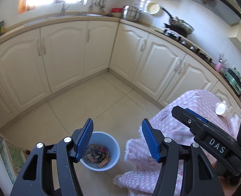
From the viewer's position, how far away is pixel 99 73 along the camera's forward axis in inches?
51.99

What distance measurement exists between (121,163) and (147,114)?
60.8 centimetres

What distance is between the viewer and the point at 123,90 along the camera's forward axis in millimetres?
1280

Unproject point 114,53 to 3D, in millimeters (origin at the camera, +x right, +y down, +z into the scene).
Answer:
(-76, -574, 1219)

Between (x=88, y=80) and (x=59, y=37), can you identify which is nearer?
(x=59, y=37)

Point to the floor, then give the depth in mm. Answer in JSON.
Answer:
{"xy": [91, 103], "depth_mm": 1024}

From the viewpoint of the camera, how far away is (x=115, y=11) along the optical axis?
3.826 ft

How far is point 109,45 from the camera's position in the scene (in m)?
1.10

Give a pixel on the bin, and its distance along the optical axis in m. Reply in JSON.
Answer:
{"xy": [114, 145], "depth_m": 0.582}

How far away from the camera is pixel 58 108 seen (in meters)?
0.87

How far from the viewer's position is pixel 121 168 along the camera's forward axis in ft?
2.19

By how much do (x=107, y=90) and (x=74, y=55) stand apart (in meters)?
0.56

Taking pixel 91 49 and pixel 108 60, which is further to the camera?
pixel 108 60

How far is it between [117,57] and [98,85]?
1.431 feet

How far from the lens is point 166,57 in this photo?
845mm

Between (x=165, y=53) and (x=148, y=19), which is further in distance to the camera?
(x=148, y=19)

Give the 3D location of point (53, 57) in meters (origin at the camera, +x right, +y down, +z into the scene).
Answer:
(-0.546, -0.333, 0.645)

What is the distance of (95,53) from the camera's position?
102.3cm

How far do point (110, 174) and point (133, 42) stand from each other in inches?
50.28
